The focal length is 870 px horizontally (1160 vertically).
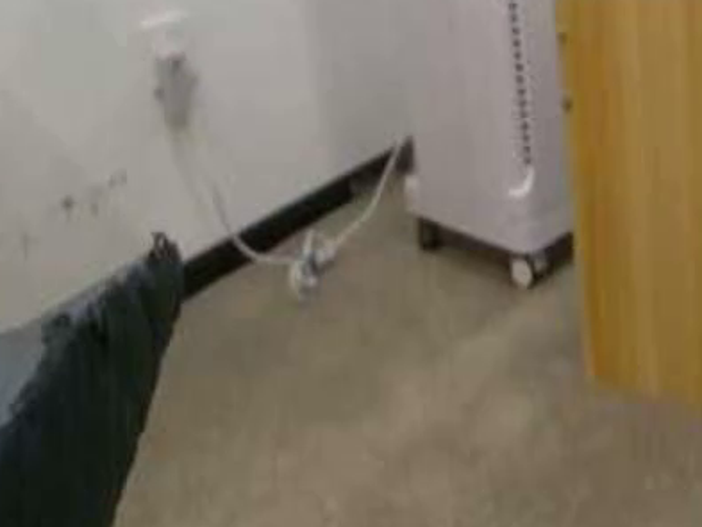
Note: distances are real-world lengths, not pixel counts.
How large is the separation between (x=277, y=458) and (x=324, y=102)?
75.7 centimetres

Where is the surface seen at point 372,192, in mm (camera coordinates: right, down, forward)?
(51, -114, 1862)

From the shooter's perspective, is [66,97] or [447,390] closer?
[447,390]

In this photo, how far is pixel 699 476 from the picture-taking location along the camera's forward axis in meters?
0.93

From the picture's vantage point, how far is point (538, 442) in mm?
1049

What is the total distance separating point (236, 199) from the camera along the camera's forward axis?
1.70 meters

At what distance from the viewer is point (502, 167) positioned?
1.31m

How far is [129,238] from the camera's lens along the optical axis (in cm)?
159.6

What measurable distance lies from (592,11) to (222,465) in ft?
2.10

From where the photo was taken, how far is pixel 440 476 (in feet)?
3.44

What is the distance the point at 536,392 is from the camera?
3.720 feet

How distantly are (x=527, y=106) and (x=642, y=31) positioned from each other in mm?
352

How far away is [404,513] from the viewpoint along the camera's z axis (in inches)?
39.74

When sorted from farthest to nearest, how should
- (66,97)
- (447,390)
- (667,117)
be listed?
1. (66,97)
2. (447,390)
3. (667,117)

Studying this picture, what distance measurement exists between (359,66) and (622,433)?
97.2 cm

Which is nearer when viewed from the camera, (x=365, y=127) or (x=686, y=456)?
(x=686, y=456)

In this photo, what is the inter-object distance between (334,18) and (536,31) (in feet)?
1.99

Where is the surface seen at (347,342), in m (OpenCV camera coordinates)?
(-0.001, 0.092, 1.368)

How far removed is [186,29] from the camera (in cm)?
160.2

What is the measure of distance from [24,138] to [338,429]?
665mm

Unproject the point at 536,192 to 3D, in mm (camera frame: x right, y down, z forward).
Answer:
(286, -82, 1309)

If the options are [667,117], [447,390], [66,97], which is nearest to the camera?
[667,117]
